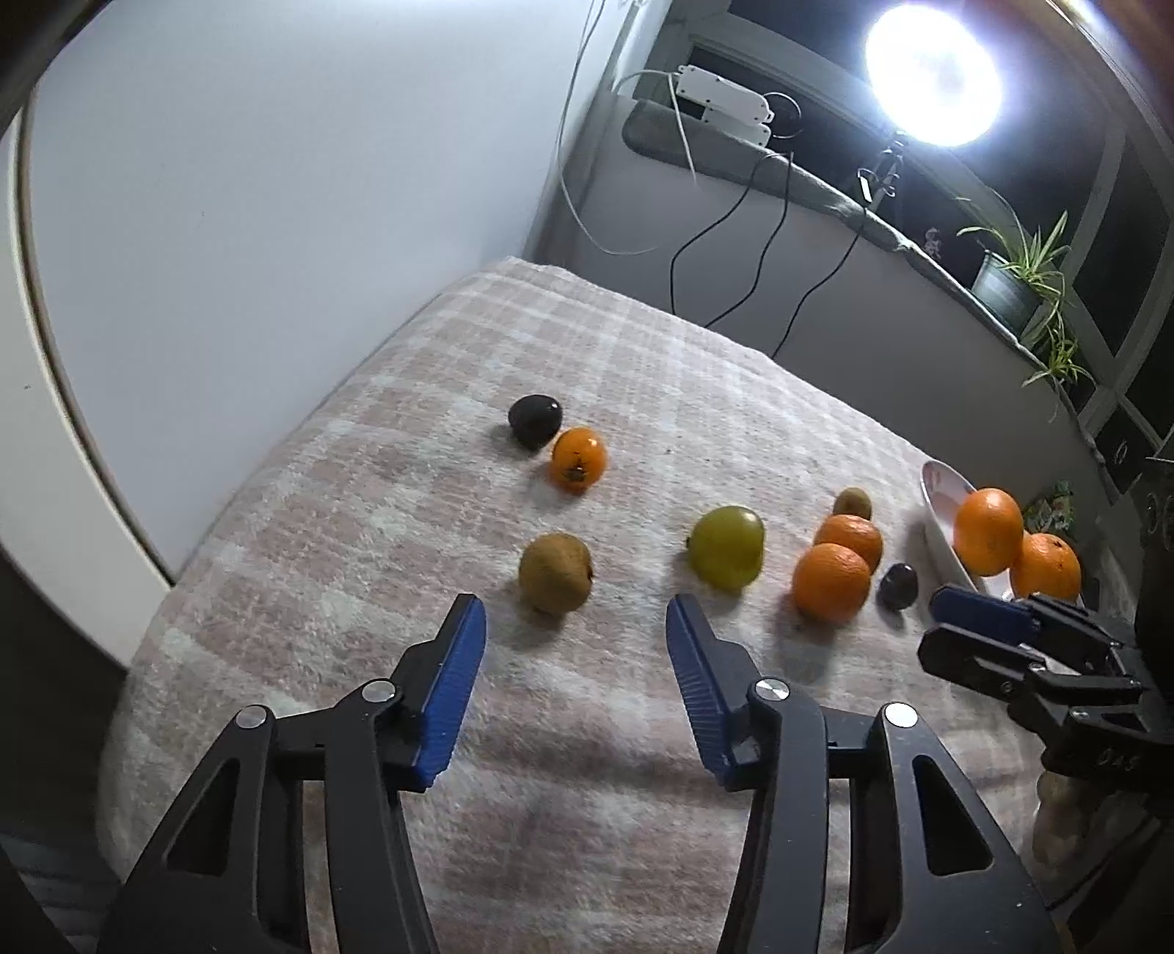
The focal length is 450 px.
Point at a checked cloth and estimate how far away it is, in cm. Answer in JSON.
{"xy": [588, 808], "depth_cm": 10.6}
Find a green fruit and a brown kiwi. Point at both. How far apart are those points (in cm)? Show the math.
Green fruit: pixel (727, 547), depth ≈ 17.0 cm
Brown kiwi: pixel (555, 573), depth ≈ 13.6 cm
Gap in the image plane ≈ 6.6 cm
Depth gap = 17.0 − 13.6 = 3.4 cm
Distance = √(gap in the image plane² + depth gap²) = √(6.6² + 3.4²) = 7.4 cm
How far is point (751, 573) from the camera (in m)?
0.173
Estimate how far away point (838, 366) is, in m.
0.608
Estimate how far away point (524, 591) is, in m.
0.143
